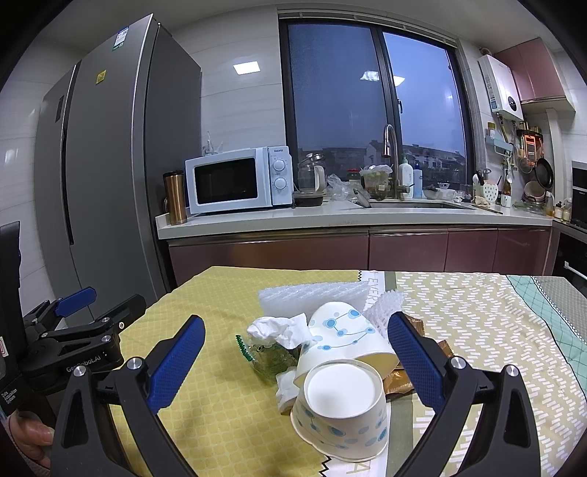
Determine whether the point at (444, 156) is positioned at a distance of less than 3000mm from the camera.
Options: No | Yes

Yes

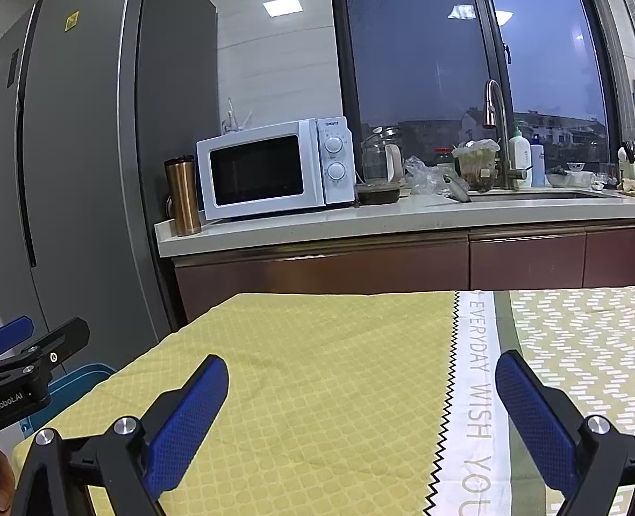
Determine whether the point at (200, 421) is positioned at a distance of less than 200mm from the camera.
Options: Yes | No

Yes

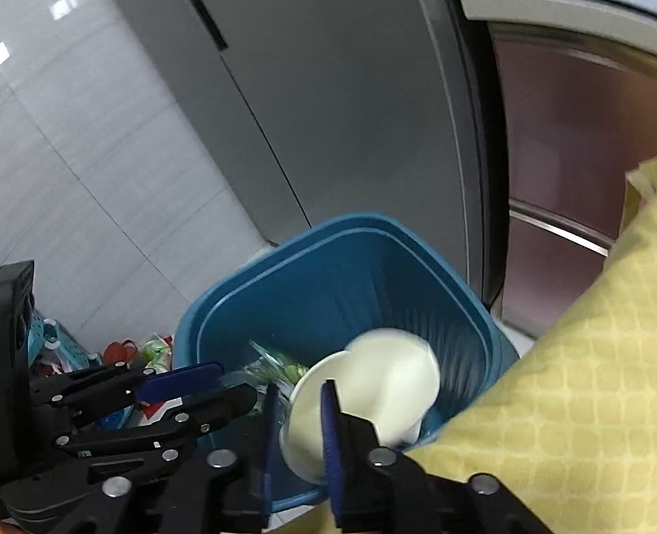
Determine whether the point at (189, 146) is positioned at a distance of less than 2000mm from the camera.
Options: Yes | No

Yes

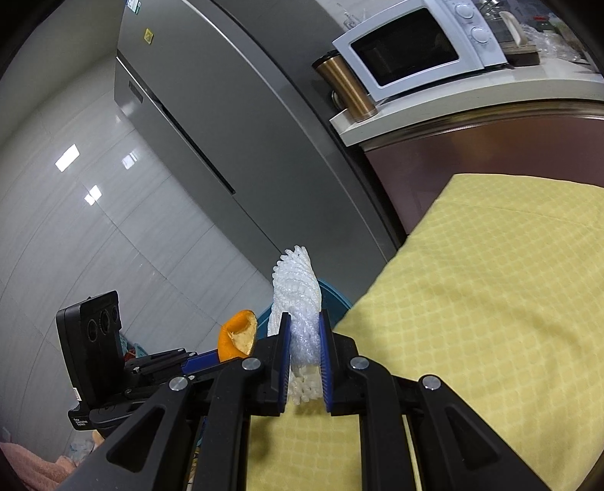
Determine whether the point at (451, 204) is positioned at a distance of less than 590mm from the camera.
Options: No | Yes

Yes

